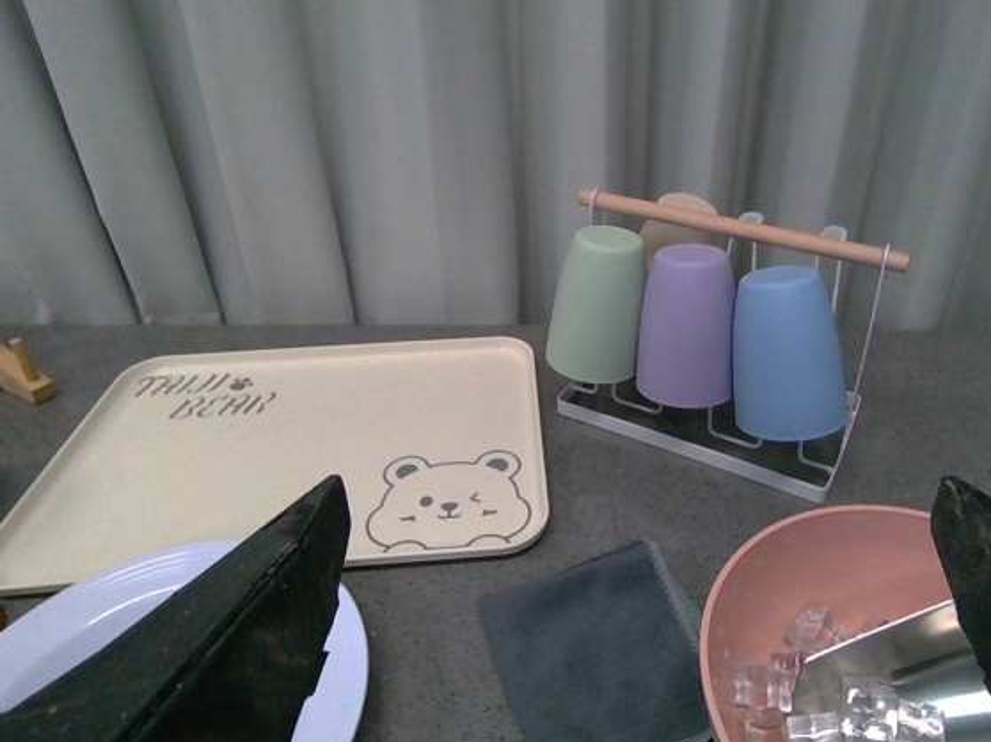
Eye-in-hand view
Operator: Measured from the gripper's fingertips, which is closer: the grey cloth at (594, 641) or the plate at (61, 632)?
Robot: The grey cloth
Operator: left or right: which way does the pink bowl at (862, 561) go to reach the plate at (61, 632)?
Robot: Left
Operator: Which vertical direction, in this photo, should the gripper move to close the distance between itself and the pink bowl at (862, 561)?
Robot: Down
